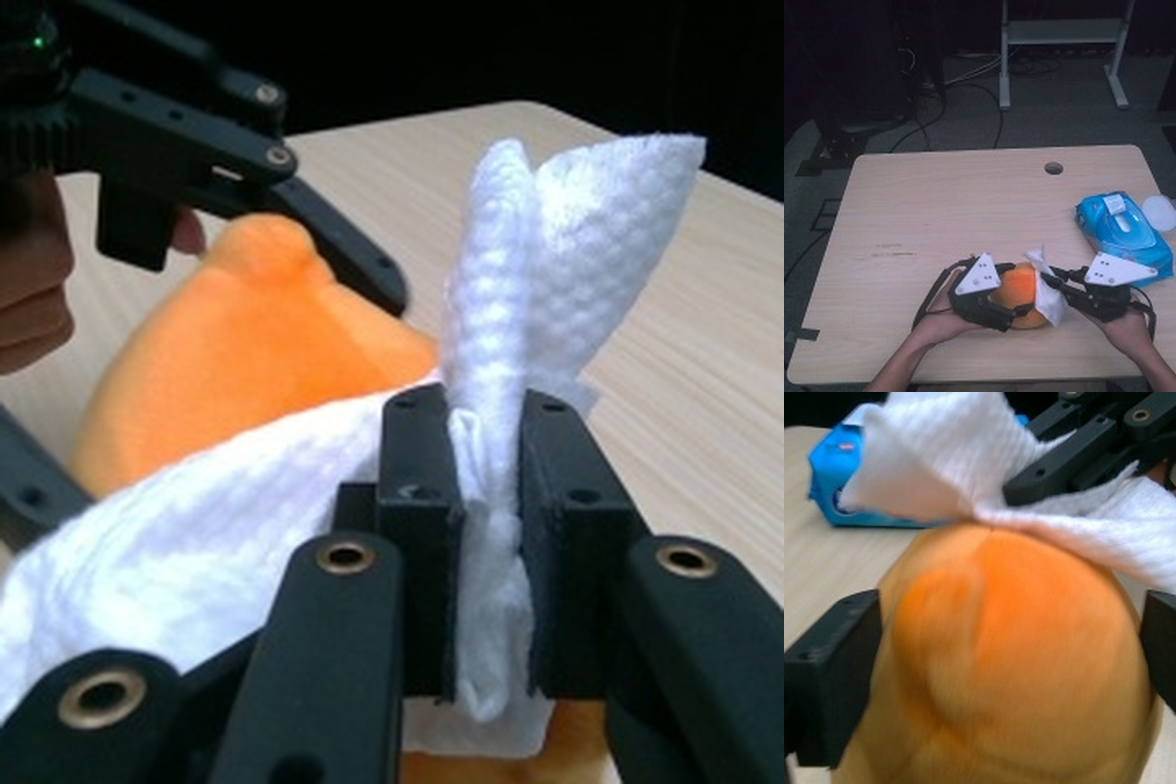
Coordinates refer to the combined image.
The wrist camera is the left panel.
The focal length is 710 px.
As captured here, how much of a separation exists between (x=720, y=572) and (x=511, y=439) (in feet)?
0.11

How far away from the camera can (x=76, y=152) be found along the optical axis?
155mm

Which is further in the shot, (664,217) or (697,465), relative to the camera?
(697,465)

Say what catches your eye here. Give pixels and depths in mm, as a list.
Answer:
- wipe (559,246): 103 mm
- toy (233,354): 133 mm

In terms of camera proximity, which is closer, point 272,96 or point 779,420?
point 272,96

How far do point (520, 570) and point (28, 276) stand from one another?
0.15 meters

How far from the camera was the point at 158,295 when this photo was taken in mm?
374

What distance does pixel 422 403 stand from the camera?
0.313ft

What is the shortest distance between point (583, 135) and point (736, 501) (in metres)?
0.43

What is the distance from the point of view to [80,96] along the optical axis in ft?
0.48

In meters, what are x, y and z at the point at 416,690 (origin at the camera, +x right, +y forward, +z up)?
(0.003, 0.074, -0.031)

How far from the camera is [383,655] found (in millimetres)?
54

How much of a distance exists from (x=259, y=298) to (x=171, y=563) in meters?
0.07

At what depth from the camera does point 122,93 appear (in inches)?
6.01

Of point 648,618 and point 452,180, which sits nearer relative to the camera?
point 648,618

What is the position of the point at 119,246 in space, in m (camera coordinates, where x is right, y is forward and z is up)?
(-0.071, 0.185, 0.038)

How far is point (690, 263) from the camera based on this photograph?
0.44 m

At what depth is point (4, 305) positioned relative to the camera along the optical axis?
0.584ft
